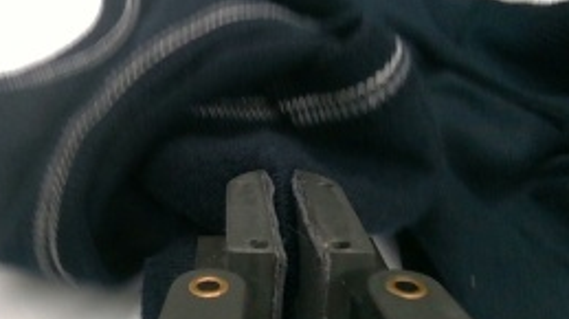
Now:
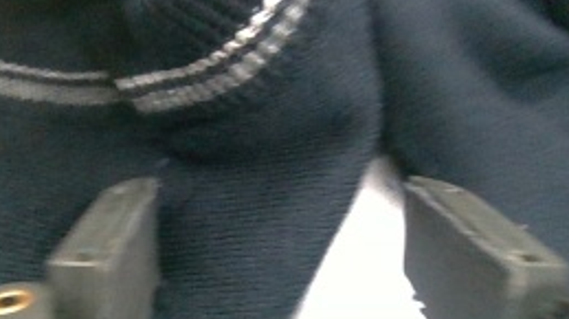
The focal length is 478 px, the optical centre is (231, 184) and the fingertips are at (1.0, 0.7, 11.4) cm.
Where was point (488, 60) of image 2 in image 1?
[465, 175]
